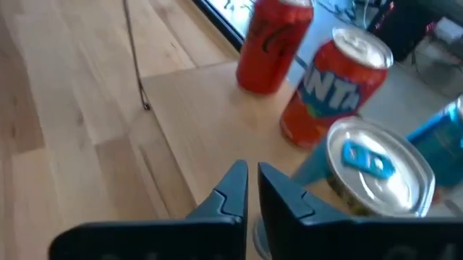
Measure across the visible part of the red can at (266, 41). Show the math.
Real size ≈ 5.7 cm
Endpoints: (246, 35), (296, 50)
Size in the image = √((296 − 246)² + (50 − 35)²) = 52 px
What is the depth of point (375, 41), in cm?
20.8
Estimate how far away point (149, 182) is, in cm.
26.3
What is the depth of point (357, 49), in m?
0.19
